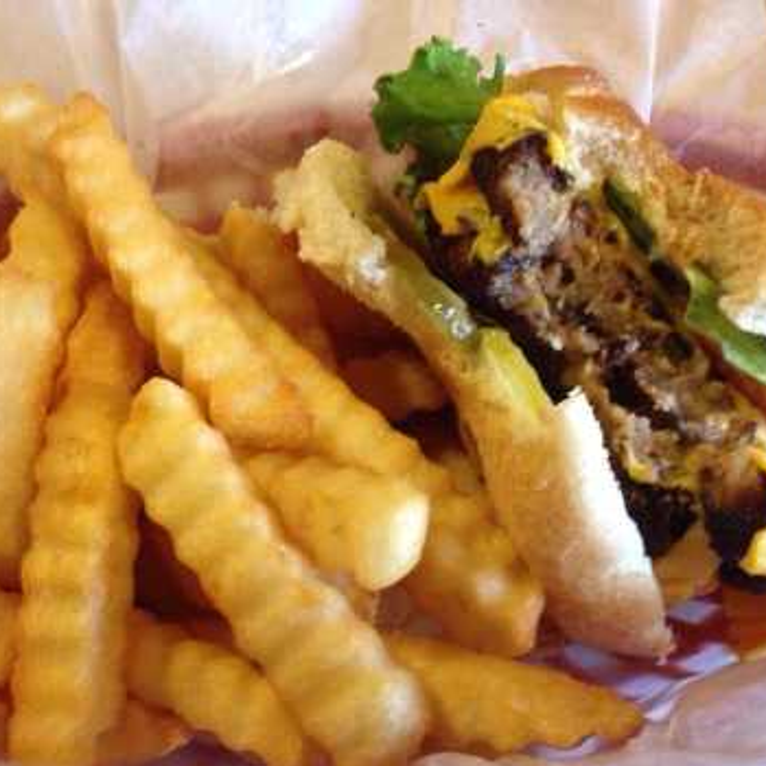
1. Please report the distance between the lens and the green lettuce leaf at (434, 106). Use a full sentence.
The green lettuce leaf at (434, 106) has a depth from the camera of 361 millimeters.
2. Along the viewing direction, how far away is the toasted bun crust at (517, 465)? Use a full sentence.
The range from the camera to the toasted bun crust at (517, 465) is 330 millimeters.
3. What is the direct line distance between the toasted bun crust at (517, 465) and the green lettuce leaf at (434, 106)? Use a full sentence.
A string stretched from the toasted bun crust at (517, 465) to the green lettuce leaf at (434, 106) would measure 73 millimeters.
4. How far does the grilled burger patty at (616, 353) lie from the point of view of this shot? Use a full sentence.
In camera coordinates, the grilled burger patty at (616, 353) has a depth of 335 millimeters.
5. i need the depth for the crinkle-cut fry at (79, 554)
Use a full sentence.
The camera sees the crinkle-cut fry at (79, 554) at a depth of 315 millimeters.
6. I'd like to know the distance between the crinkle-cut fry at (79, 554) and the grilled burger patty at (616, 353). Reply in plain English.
Straight-line distance, the crinkle-cut fry at (79, 554) to the grilled burger patty at (616, 353): 97 millimeters.
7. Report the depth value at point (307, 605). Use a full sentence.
The depth of point (307, 605) is 308 millimeters.
